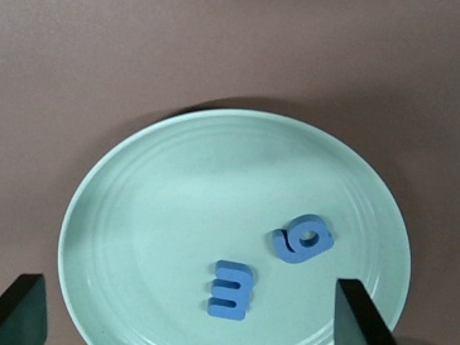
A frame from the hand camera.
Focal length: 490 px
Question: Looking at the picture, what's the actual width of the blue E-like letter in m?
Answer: 0.025

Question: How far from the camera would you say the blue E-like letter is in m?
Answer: 0.299

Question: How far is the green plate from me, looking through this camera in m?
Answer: 0.294

